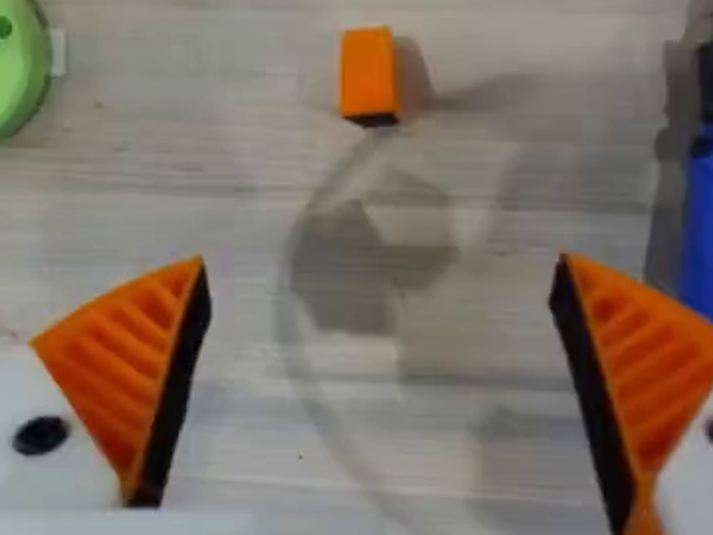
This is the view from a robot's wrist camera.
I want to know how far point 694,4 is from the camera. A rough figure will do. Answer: 32 cm
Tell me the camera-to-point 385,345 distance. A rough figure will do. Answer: 36 cm
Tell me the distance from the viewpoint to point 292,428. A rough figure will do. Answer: 37 cm
